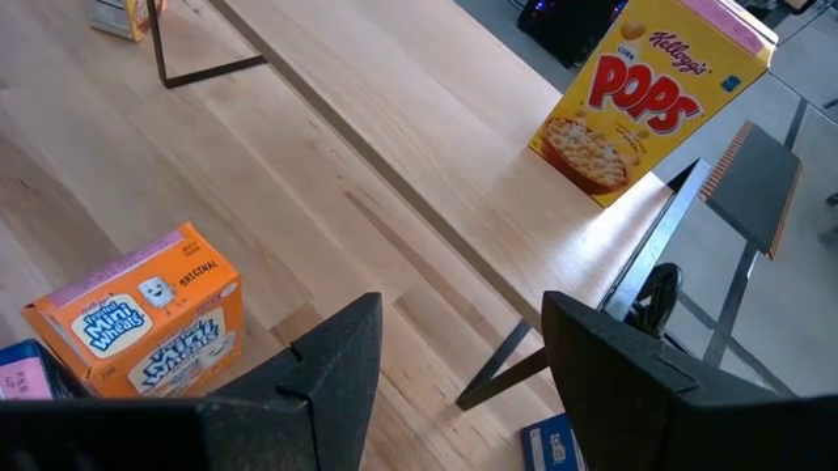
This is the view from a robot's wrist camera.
Prompt: is the blue box at (547,440) on the left of the claw?
Response: no

Prompt: Which direction on screen, down or up, brings the blue box at (547,440) to the orange box at (138,326)?
Response: up

Prompt: With respect to the orange box at (138,326), where is the blue box at (547,440) in depth from the camera: farther or closer?
Response: farther

Prompt: Is the orange box at (138,326) on the left-hand side of the gripper?
Response: yes

Prompt: Is the yellow cereal box at (685,50) located right or left of the gripper in the camera view?
Response: right

